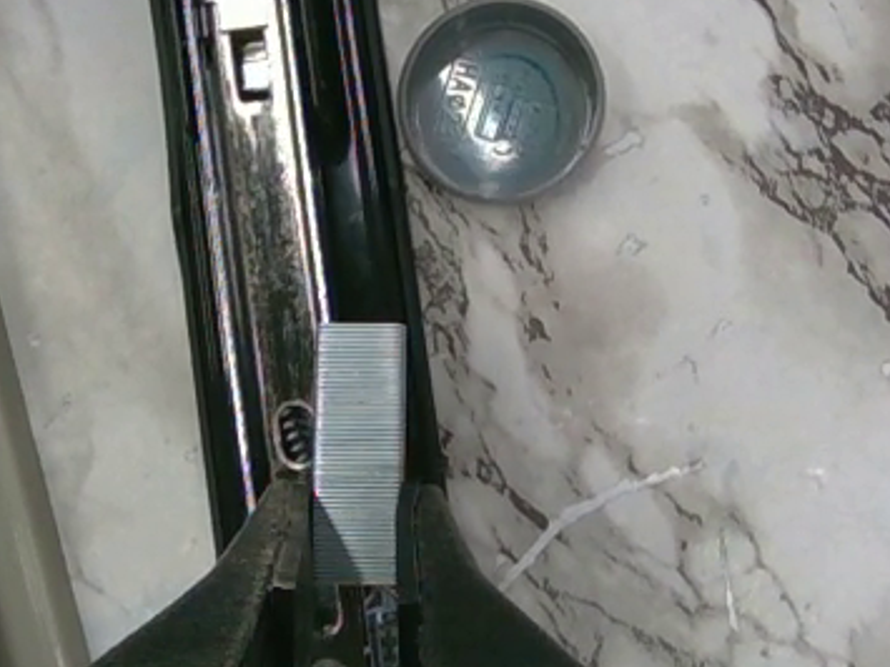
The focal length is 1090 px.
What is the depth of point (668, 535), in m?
0.190
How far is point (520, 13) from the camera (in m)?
0.170
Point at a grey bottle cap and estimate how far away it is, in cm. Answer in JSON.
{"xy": [497, 84], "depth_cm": 17.2}
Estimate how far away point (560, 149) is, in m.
0.171
